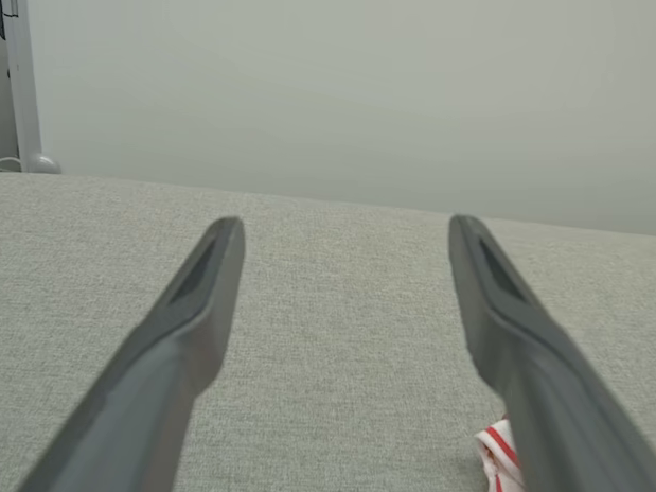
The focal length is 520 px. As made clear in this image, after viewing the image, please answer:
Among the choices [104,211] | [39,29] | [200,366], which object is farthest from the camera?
[39,29]

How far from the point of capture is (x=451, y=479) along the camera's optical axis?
25.1 cm

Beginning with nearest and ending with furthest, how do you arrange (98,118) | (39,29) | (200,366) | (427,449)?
1. (200,366)
2. (427,449)
3. (39,29)
4. (98,118)

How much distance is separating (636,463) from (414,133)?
25.68 inches

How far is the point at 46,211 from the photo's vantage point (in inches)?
15.00

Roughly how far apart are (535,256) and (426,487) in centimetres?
24.8

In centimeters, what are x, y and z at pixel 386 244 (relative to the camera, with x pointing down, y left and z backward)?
(-0.2, -4.6, -41.1)

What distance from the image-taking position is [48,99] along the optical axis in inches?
25.02

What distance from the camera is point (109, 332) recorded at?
0.289 metres

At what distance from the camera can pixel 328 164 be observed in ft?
2.313

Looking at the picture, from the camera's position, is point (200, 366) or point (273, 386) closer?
point (200, 366)

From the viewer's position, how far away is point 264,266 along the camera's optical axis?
357 millimetres

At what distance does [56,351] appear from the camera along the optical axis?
27.4 cm

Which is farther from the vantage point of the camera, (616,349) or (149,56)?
(149,56)

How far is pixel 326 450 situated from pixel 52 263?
8.31 inches

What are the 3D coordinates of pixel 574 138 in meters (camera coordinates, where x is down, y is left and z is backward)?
(-0.148, -0.339, -0.698)

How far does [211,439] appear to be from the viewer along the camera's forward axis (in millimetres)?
248

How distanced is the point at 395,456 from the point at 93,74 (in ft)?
1.896

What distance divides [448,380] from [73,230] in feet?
0.889

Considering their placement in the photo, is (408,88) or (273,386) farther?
(408,88)

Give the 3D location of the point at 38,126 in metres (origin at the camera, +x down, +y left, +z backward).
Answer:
(-0.157, 0.379, -0.658)

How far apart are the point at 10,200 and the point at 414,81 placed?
46.9 centimetres

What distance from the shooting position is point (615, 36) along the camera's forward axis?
618 mm
